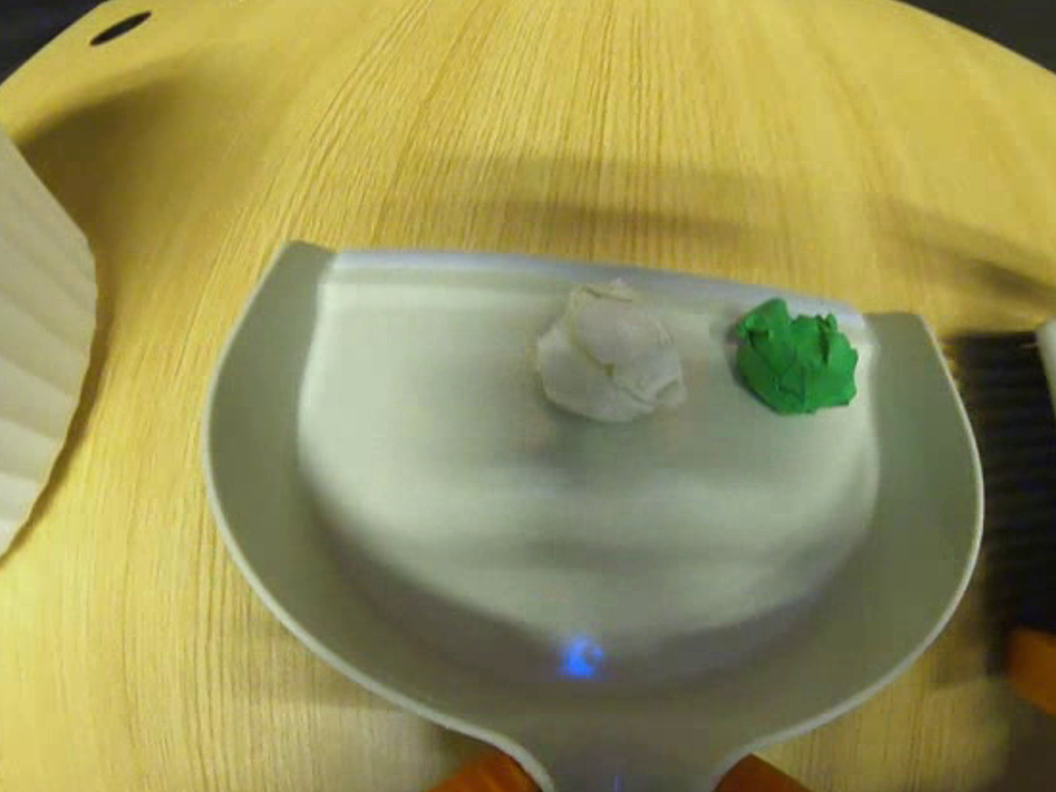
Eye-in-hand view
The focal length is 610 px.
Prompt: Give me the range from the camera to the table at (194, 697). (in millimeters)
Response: 144 mm

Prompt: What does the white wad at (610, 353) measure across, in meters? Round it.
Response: 0.04 m

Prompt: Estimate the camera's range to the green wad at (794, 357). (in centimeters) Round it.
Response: 17 cm

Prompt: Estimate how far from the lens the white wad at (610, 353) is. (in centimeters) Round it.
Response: 16 cm

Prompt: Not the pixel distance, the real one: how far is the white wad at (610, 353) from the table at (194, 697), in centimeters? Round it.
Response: 17 cm

